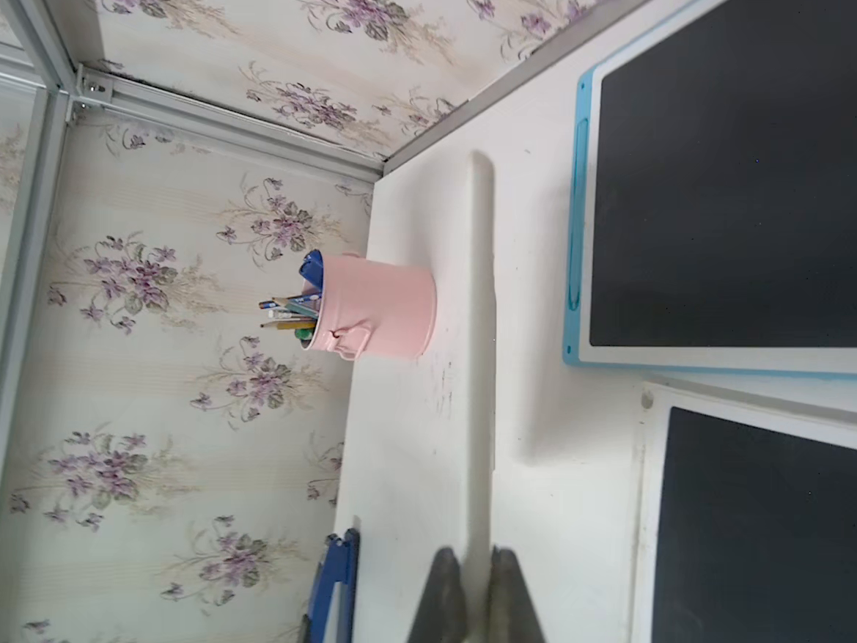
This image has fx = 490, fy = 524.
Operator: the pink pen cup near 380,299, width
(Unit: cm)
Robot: 11.5 cm
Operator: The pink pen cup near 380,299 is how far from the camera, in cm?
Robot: Roughly 47.0 cm from the viewpoint.
